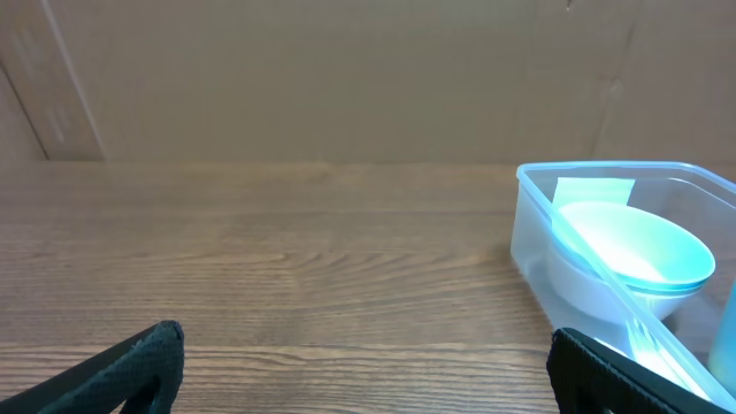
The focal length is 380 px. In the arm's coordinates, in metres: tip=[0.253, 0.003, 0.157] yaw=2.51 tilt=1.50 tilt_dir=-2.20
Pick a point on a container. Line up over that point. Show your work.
Container: at (531, 230)
Spot straight below the gripper: below the image
Error right in the image ≈ 0.156 m
Error up in the image ≈ 0.231 m
Image right, in the arm's axes = (cos(yaw), sin(yaw)) = (cos(2.51), sin(2.51)) = (-0.807, 0.590)
Image up, in the arm's axes = (-sin(yaw), cos(yaw)) = (-0.590, -0.807)
Move = error right * image right + error up * image up = 0.156 * (-0.807, 0.590) + 0.231 * (-0.590, -0.807) = (-0.262, -0.094) m
Goal = tip + move = (0.253, 0.003) + (-0.262, -0.094) = (-0.009, -0.091) m
Distance to move = sqrt((-0.262)^2 + (-0.094)^2) = 0.278 m
Lined up before moving (within 0.02 m)? 0.278 >= 0.02, so no
